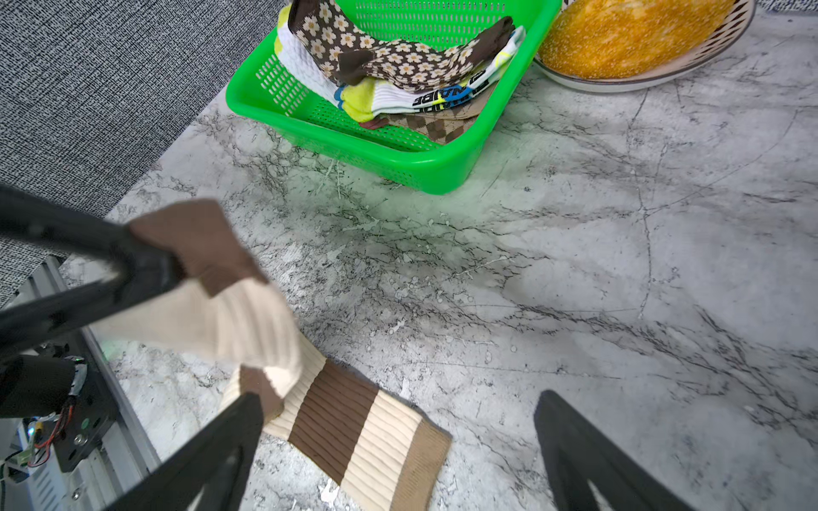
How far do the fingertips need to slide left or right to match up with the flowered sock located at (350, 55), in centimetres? 6.1 centimeters left
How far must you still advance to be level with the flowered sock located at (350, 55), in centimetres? 34.5 centimeters
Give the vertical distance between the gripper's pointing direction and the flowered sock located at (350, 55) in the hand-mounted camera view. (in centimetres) 12.7 centimeters up
